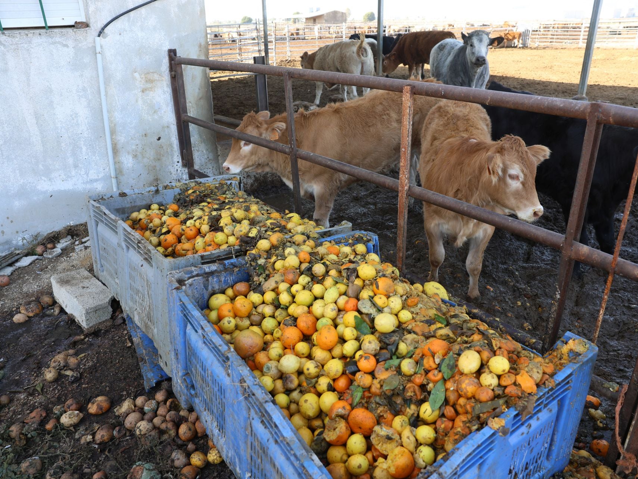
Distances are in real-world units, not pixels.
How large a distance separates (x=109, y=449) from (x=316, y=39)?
26279mm

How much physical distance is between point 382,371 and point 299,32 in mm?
30212

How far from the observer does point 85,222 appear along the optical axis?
16.3ft

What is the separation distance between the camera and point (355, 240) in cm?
286

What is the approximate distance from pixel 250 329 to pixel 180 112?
3.48 m

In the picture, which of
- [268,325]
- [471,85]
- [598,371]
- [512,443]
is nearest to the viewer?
[512,443]

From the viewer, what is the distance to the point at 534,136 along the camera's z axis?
517 centimetres

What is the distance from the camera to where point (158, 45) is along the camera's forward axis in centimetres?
489

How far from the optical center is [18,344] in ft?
11.0

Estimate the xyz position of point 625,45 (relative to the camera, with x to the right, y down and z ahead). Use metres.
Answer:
(15.03, -9.54, 24.53)

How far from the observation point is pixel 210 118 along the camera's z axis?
546 cm

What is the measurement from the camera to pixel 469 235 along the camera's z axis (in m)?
3.68

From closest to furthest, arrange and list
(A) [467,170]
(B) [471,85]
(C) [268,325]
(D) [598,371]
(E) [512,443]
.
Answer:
(E) [512,443] → (C) [268,325] → (D) [598,371] → (A) [467,170] → (B) [471,85]

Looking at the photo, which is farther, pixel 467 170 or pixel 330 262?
pixel 467 170

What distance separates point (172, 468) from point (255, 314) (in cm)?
80

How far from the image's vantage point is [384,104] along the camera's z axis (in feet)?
16.7

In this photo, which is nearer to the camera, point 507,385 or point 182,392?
point 507,385

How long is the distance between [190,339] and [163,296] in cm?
37

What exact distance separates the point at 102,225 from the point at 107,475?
67.2 inches

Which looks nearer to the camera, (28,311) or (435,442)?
(435,442)

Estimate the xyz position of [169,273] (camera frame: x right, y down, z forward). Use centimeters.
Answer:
(-73, 16, 242)

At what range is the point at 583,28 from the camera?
26290 mm

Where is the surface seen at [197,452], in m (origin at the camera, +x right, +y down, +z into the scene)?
(-0.56, 0.99, 2.31)
